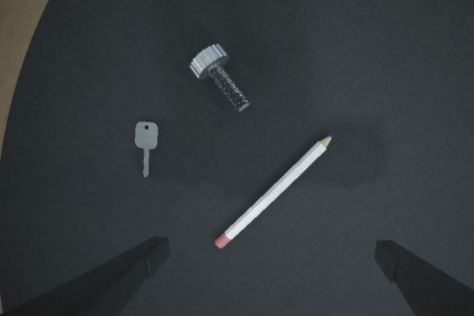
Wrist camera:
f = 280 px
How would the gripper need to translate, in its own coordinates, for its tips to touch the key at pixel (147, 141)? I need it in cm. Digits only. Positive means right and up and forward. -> -10.8, +4.6, +9.3
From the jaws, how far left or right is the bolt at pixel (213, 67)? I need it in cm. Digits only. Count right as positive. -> -4.5
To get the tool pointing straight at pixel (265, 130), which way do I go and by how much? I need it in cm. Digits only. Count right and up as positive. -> -0.8, +5.4
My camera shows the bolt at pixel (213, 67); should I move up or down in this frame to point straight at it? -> up
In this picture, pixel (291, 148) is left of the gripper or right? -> right
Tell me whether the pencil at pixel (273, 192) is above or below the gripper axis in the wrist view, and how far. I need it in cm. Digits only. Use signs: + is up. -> +0.7
